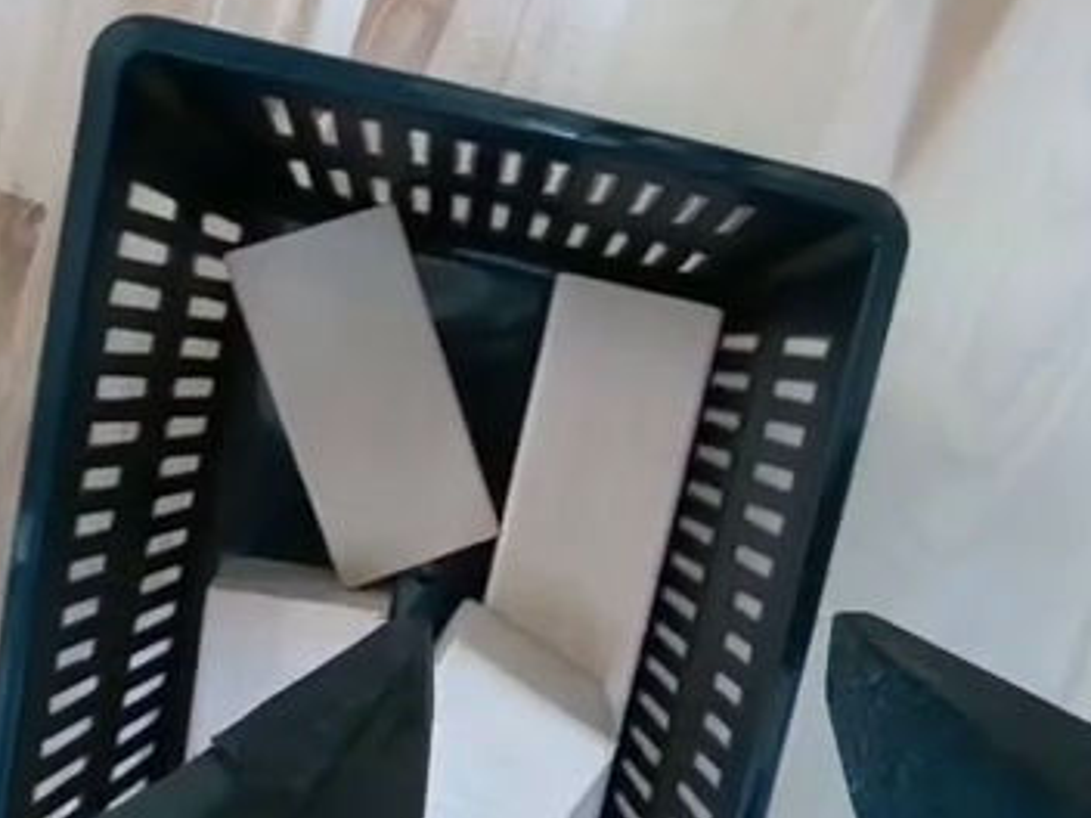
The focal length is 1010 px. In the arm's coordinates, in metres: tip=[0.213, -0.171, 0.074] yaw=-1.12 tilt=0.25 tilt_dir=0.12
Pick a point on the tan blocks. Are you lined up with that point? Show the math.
Tan blocks: at (481, 515)
Spot straight below the gripper: (576, 553)
Offset right in the picture ≈ -0.017 m
Offset up in the picture ≈ 0.007 m
Picture right, in the arm's axes = (cos(yaw), sin(yaw)) = (cos(-1.12), sin(-1.12)) = (0.436, -0.900)
Picture up, in the arm's axes = (-sin(yaw), cos(yaw)) = (0.900, 0.436)
Move = offset right × picture right + offset up × picture up = -0.017 × (0.436, -0.900) + 0.007 × (0.900, 0.436) = (-0.001, 0.018) m
Target = tip + move = (0.213, -0.171) + (-0.001, 0.018) = (0.212, -0.153) m
Length of the move = √((-0.001)² + 0.018²) = 0.018 m
Lined up (within 0.02 m)? 0.018 < 0.02, so yes
